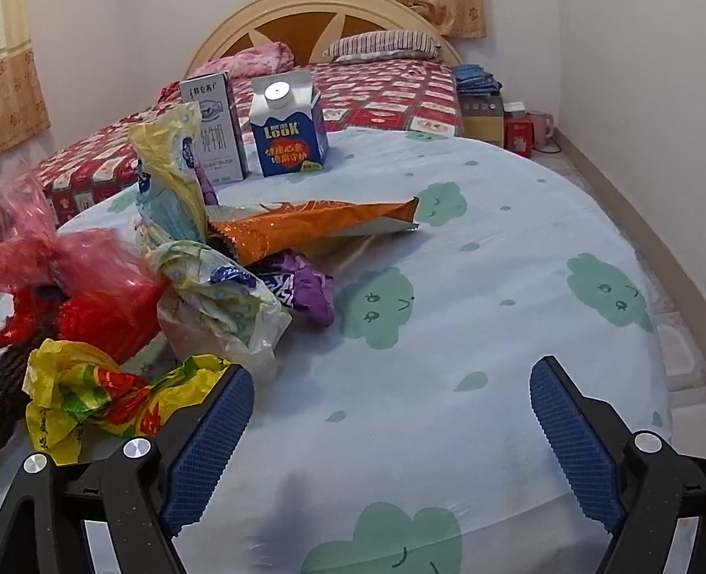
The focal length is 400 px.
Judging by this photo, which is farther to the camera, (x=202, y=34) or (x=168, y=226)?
(x=202, y=34)

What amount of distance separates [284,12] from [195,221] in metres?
2.644

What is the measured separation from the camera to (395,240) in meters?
0.275

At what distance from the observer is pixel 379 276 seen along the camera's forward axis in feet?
0.792

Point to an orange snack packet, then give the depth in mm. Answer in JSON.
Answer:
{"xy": [322, 223], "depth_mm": 218}

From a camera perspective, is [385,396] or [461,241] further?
[461,241]

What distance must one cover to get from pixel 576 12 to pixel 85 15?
3247 millimetres

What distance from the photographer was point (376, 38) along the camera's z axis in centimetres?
191.1

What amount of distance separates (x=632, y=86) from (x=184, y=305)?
5.621 ft

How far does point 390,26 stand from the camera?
206.1 centimetres

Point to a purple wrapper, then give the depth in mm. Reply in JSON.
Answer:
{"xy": [303, 288], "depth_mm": 197}

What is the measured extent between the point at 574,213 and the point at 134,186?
51.5 cm

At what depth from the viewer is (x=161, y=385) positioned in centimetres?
15.3

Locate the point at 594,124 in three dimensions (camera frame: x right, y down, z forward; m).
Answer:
(1.207, -0.810, 1.621)

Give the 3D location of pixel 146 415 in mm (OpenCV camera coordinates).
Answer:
(-86, 54, 143)

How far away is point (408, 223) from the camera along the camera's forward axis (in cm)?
26.9

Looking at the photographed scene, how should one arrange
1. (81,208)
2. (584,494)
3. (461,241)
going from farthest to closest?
(81,208) → (461,241) → (584,494)

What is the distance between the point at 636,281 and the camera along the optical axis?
18.9 cm

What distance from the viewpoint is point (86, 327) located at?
0.155m
